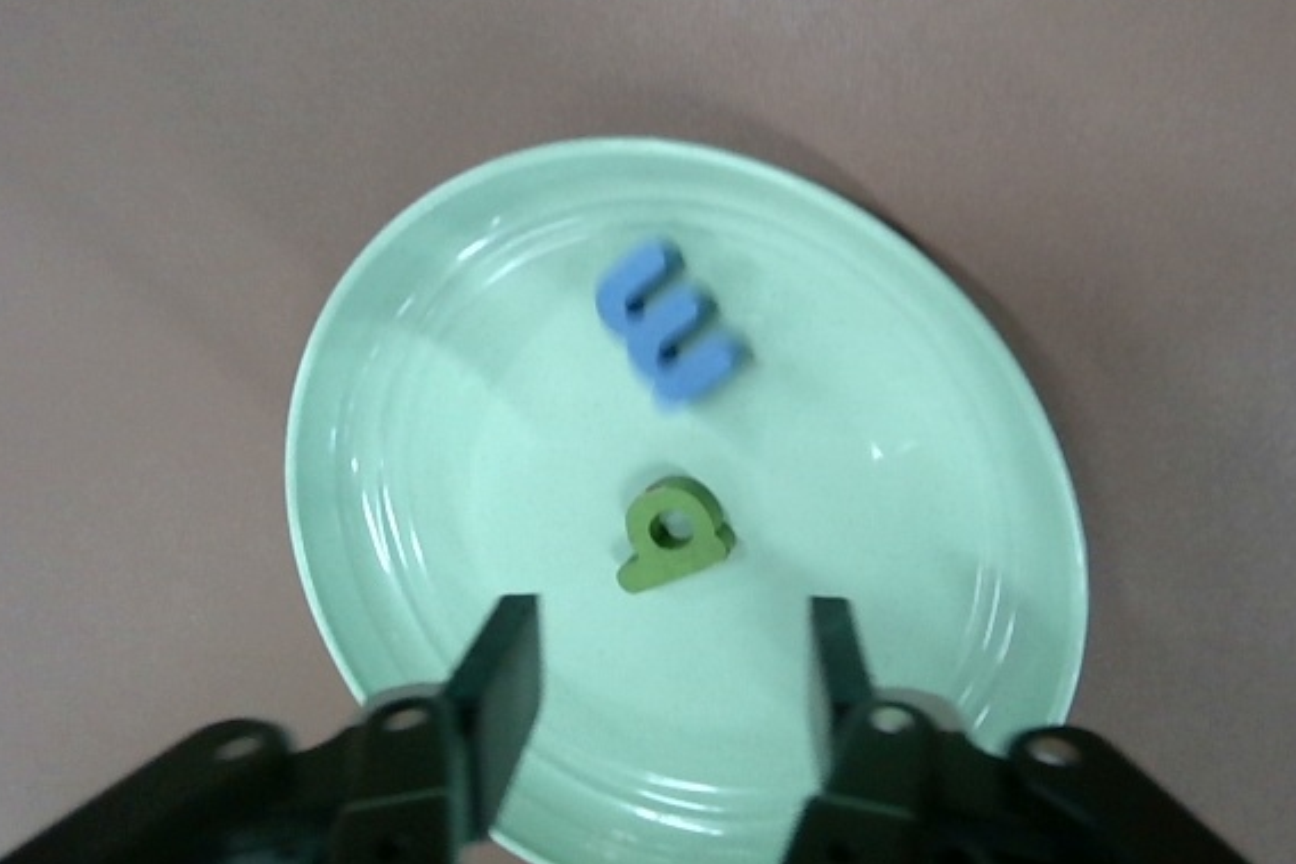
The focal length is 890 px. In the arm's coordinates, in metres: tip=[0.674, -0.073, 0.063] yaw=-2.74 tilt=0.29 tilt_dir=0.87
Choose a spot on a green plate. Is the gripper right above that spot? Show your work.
Green plate: pixel (398, 468)
Where the gripper would land: (751, 530)
Gap right in the picture ≈ -0.100 m
Gap up in the picture ≈ 0.011 m
Picture right, in the arm's axes = (cos(yaw), sin(yaw)) = (cos(-2.74), sin(-2.74)) = (-0.920, -0.391)
Picture up, in the arm's axes = (-sin(yaw), cos(yaw)) = (0.391, -0.920)
Move = gap right × picture right + gap up × picture up = -0.100 × (-0.920, -0.391) + 0.011 × (0.391, -0.920) = (0.096, 0.029) m
Target = tip + move = (0.674, -0.073) + (0.096, 0.029) = (0.770, -0.044) m
Length of the move = √(0.096² + 0.029²) = 0.100 m
Lined up (within 0.02 m)? 0.100 ≥ 0.02, so no
